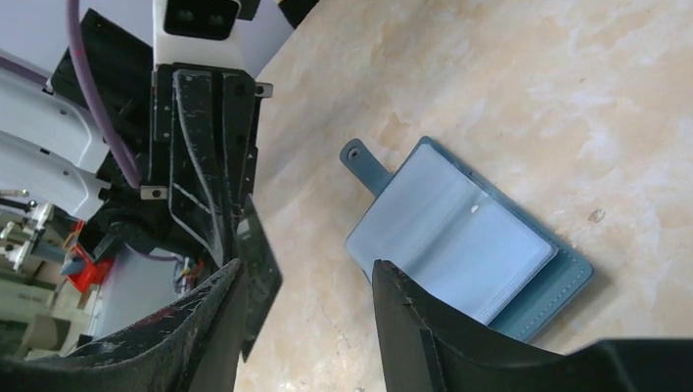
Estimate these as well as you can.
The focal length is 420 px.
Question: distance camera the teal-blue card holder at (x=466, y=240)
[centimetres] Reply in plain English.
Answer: The teal-blue card holder at (x=466, y=240) sits about 24.5 cm away.

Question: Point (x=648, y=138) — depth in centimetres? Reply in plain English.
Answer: Depth: 20.8 cm.

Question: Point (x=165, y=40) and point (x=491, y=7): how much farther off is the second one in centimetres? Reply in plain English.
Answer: It's 6.2 cm farther away.

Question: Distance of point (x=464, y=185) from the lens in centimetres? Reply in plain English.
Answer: Somewhere near 26.3 cm.

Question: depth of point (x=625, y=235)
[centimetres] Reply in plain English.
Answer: Its depth is about 19.8 cm.

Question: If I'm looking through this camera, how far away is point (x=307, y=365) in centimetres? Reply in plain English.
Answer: It's roughly 32.4 cm from the lens.

